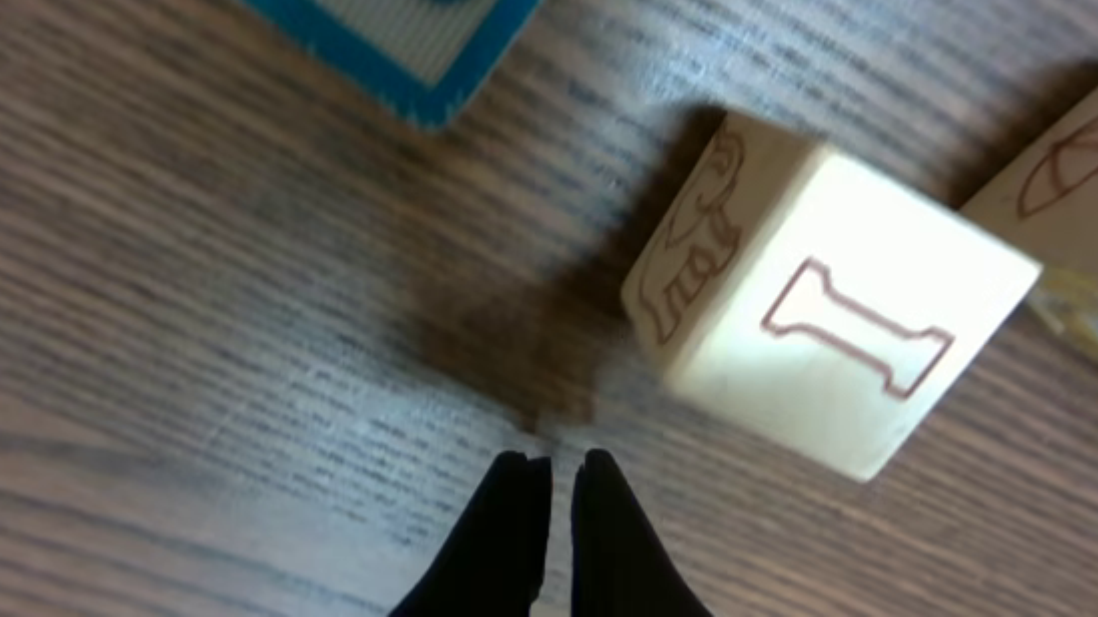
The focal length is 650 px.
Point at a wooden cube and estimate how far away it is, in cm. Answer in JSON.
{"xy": [822, 295], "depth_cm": 6.6}
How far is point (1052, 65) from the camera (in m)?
0.088
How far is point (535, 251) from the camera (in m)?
0.096
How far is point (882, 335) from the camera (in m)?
0.068
